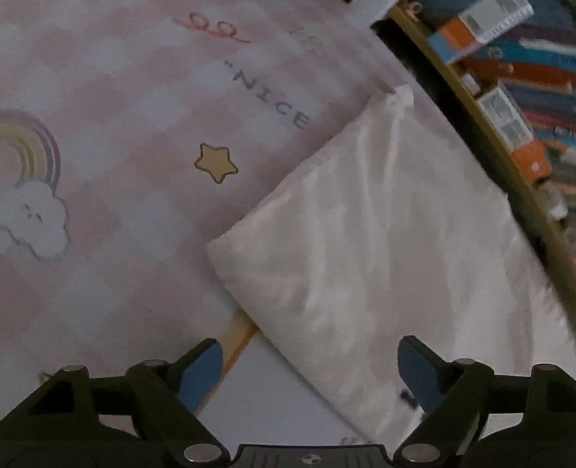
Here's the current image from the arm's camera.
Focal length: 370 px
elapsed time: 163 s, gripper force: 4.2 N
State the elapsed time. The elapsed time is 163 s.
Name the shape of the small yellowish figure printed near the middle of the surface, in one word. Star
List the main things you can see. White cloth, patterned pink-and-white surface, black gripper fingers
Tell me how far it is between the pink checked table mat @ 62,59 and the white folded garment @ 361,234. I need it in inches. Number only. 8.6
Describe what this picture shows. A piece of white fabric lies on a patterned pink-and-white surface, with two black gripper fingertips at the bottom edge.
